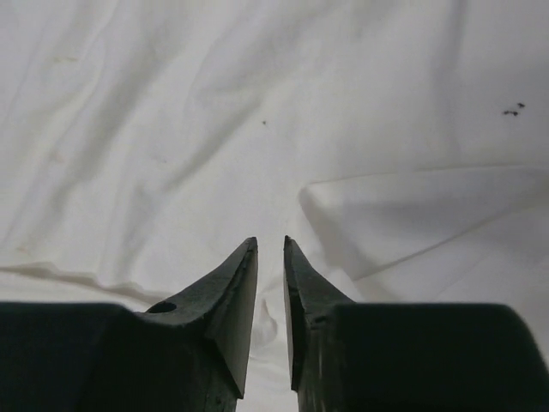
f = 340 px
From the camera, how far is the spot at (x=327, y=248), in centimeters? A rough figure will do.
Somewhere near 21 centimeters.
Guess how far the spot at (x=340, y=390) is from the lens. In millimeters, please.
Its depth is about 29 millimeters.
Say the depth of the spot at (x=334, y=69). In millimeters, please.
Estimated at 184 millimeters.
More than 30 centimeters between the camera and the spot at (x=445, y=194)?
no
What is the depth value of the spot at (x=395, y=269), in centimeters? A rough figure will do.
Close to 20 centimeters.
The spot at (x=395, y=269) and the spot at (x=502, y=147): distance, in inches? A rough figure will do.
The distance is about 3 inches.
